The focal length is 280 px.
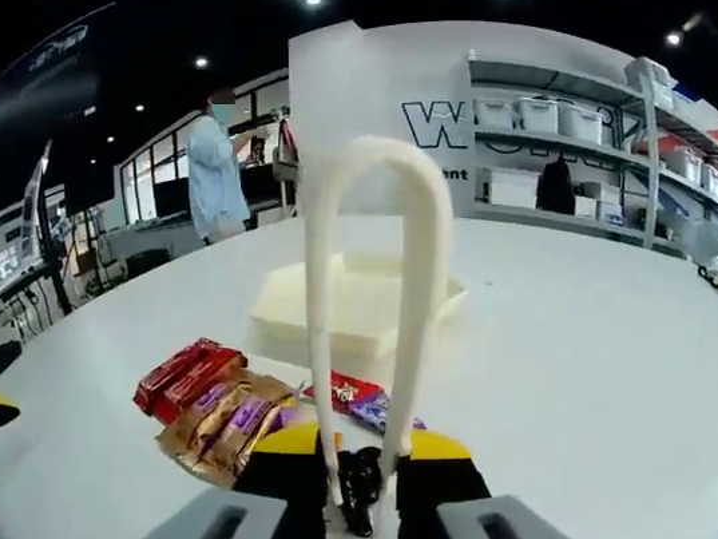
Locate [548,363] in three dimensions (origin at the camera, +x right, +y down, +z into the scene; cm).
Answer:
(16.4, 7.6, 19.2)

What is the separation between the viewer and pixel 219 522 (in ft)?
0.121

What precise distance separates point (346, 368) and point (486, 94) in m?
3.014

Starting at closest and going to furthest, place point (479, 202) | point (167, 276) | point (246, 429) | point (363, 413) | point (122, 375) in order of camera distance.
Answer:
point (246, 429), point (363, 413), point (122, 375), point (167, 276), point (479, 202)

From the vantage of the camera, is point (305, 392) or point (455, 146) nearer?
point (305, 392)

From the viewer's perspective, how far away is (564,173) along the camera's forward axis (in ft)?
7.119

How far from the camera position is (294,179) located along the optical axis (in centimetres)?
294.7

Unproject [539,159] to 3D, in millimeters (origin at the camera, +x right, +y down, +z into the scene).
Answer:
(1975, -1269, 2483)

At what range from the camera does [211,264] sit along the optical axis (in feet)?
1.792

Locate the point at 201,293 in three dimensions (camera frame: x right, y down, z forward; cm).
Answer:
(-24.5, 3.2, 38.7)

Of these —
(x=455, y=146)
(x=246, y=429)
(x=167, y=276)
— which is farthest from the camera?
(x=455, y=146)

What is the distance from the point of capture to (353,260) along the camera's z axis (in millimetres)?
399

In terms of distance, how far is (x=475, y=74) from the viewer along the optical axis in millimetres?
1934

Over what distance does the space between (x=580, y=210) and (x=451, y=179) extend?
146.1 centimetres

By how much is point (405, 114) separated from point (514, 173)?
1.353m

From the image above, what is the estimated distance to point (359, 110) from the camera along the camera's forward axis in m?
2.823

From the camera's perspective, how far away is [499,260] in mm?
470

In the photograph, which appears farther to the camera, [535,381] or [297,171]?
[297,171]

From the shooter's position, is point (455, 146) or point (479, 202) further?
point (455, 146)

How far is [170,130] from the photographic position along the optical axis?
156.58 inches

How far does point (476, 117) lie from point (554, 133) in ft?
2.205

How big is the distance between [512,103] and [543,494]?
2.604 meters

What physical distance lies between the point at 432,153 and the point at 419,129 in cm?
31.1
